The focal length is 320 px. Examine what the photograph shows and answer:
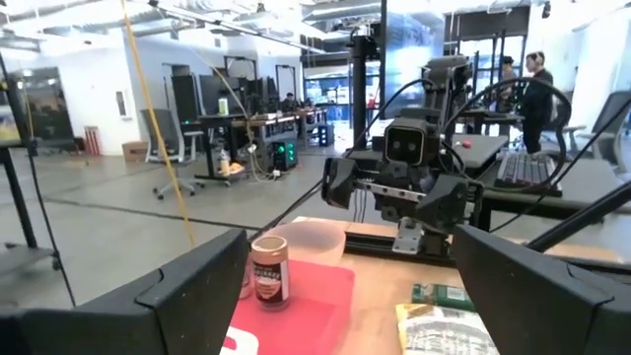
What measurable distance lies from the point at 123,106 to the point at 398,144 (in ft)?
22.58

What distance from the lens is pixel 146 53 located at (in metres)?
5.43

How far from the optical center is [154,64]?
548.5cm

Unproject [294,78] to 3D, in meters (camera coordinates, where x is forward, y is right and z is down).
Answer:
(5.751, -0.428, -1.841)

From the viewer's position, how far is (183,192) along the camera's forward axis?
4132 millimetres

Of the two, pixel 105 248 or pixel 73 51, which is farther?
pixel 73 51

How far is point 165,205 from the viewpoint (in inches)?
145.37

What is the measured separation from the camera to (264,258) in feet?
1.65

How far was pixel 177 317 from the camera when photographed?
0.213ft

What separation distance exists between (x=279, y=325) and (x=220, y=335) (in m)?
0.45

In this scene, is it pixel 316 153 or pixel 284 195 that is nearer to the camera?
pixel 284 195

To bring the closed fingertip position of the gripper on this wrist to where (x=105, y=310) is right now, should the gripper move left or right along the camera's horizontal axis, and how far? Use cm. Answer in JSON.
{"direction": "left", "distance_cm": 4.8}

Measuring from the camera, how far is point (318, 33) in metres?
5.53

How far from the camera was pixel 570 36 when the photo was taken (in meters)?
4.51

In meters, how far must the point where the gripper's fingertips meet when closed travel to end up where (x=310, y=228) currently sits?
0.62

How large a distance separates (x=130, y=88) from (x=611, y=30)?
7.56 metres

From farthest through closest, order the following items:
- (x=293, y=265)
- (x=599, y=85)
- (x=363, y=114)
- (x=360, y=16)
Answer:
1. (x=360, y=16)
2. (x=599, y=85)
3. (x=363, y=114)
4. (x=293, y=265)

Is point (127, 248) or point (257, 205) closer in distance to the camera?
point (127, 248)

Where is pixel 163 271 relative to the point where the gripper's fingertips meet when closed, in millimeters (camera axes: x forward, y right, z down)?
(-36, -46, 2)

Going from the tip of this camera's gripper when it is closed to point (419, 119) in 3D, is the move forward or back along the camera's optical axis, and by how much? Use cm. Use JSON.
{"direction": "forward", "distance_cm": 30.8}

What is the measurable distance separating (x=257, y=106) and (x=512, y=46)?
3908 millimetres

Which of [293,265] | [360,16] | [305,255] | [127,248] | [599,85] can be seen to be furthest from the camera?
[360,16]

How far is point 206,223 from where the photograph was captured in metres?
3.13

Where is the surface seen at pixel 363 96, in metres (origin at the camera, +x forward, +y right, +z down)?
(1.132, 0.160, -0.299)

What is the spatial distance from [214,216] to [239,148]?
1.70 metres

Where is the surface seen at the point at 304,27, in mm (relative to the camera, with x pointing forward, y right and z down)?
(5493, -240, -2650)

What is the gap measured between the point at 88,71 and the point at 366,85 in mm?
6648
